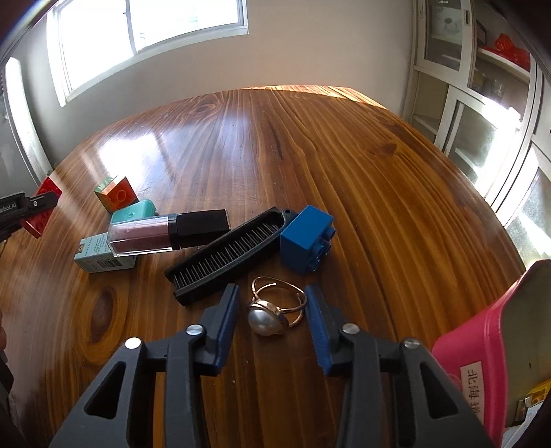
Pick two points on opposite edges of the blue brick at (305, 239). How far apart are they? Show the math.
Actual size: about 4.2 cm
Endpoints: (288, 267), (324, 212)
Apparent size = sqrt((324 - 288)^2 + (267 - 212)^2) = 66 px
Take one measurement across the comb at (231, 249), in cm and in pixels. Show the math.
Actual size: about 2.9 cm
Endpoints: (223, 235), (245, 272)
Apparent size = sqrt((245 - 223)^2 + (272 - 235)^2) = 43 px
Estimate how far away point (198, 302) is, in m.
0.128
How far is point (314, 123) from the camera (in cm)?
30.4
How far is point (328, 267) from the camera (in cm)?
14.1
